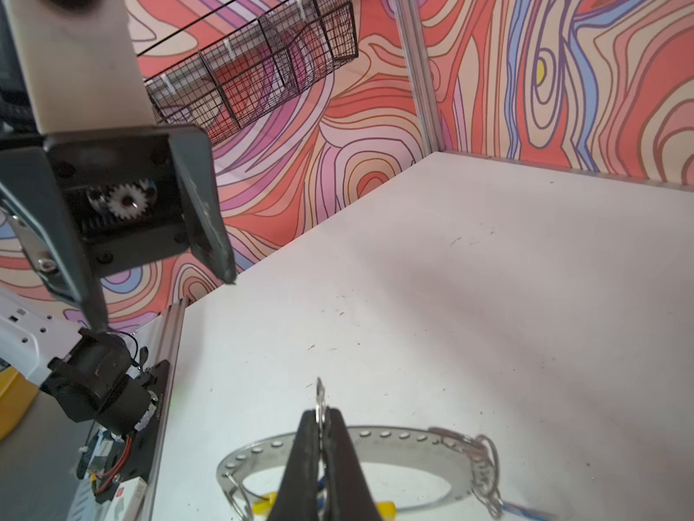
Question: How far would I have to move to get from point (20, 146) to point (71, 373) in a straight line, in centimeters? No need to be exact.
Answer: 32 cm

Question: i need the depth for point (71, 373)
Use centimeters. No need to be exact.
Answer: 31 cm

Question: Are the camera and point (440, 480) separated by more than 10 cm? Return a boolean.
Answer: true

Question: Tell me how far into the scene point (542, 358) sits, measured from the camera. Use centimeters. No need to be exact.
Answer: 29 cm

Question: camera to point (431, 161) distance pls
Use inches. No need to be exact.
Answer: 28 in

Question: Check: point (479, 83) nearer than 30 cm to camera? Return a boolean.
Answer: false

